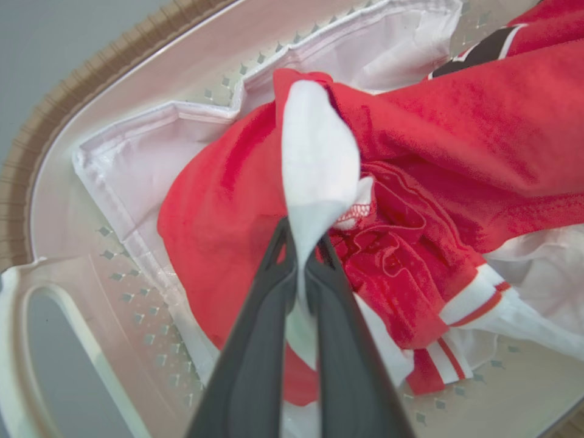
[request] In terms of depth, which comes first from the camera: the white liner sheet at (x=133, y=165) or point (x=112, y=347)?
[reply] point (x=112, y=347)
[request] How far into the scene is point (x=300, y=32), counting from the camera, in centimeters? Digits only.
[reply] 18.6
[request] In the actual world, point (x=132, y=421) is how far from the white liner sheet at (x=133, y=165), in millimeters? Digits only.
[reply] 131
